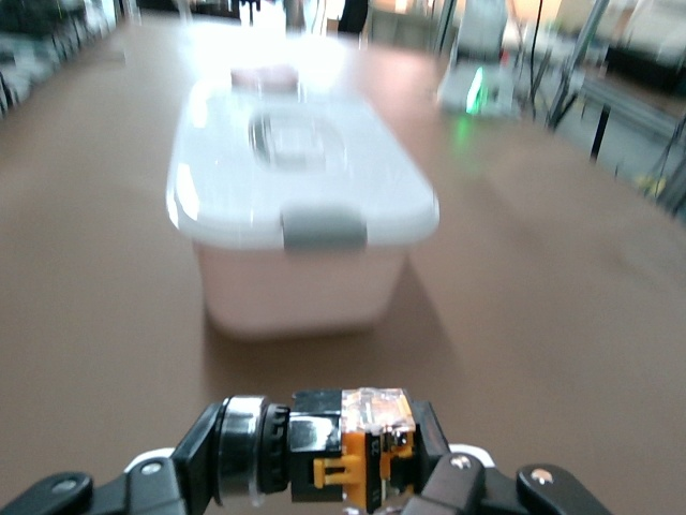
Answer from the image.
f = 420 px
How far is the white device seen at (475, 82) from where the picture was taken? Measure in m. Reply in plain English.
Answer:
The depth is 1.058 m.
